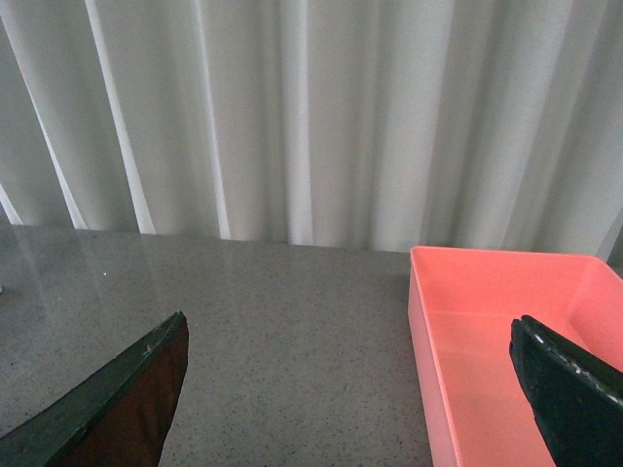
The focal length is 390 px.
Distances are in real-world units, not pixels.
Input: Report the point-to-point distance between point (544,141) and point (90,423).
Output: Roughly 661 mm.
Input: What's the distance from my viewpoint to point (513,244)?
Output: Roughly 672 mm.
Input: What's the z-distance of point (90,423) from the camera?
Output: Roughly 63 mm.
